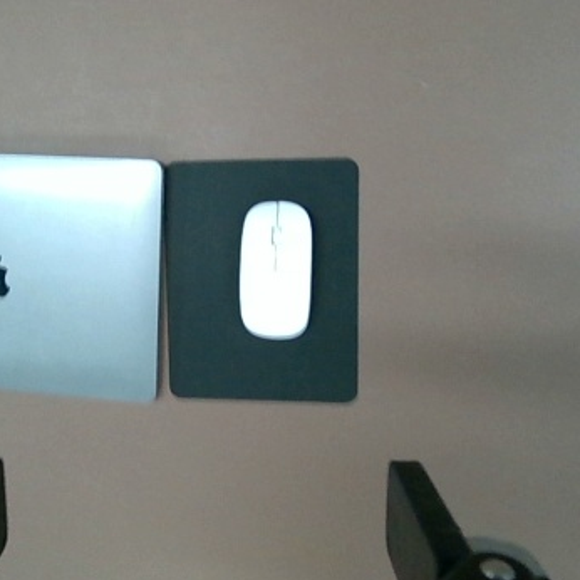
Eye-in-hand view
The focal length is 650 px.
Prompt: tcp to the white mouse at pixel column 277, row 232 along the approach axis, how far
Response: In the pointing direction, the distance still to close between the jaws and the white mouse at pixel column 277, row 232 is 373 mm.

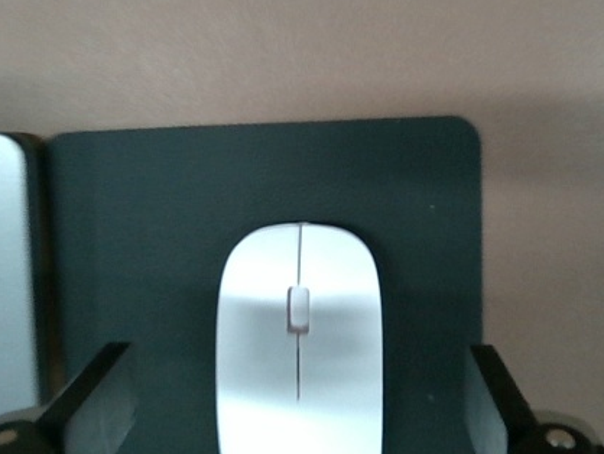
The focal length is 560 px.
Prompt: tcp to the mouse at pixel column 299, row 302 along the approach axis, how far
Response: In the pointing direction, the distance still to close between the jaws and the mouse at pixel column 299, row 302 is 30 mm.

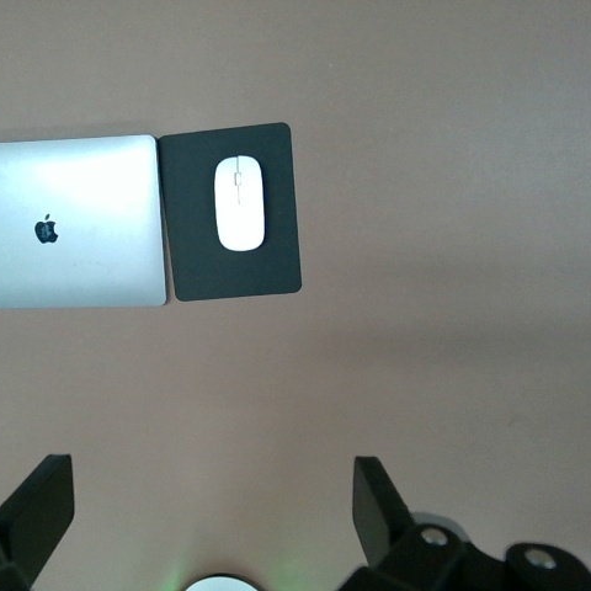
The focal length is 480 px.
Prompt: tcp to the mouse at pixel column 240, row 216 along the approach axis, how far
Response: In the pointing direction, the distance still to close between the jaws and the mouse at pixel column 240, row 216 is 427 mm.

